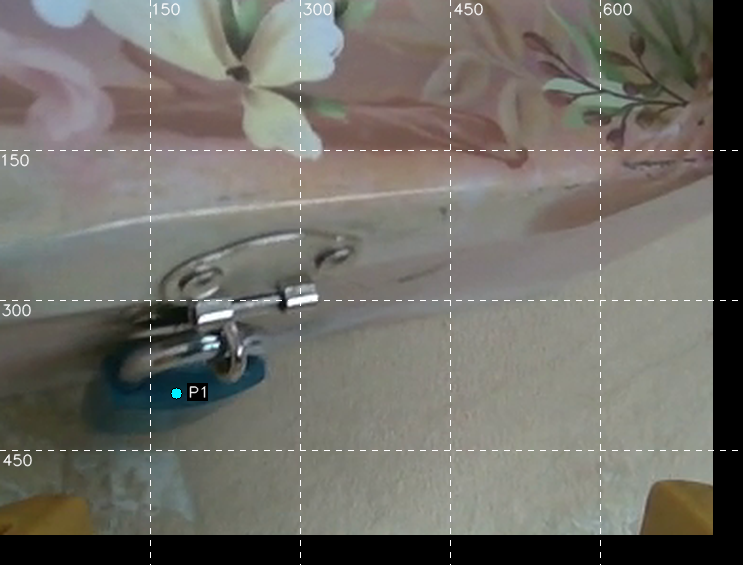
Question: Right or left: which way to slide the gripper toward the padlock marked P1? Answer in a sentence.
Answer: The padlock marked P1 lies to the gripper's left.

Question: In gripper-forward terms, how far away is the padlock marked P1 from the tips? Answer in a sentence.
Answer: The approach depth from the fingertips to the padlock marked P1 is about 0.8 inches.

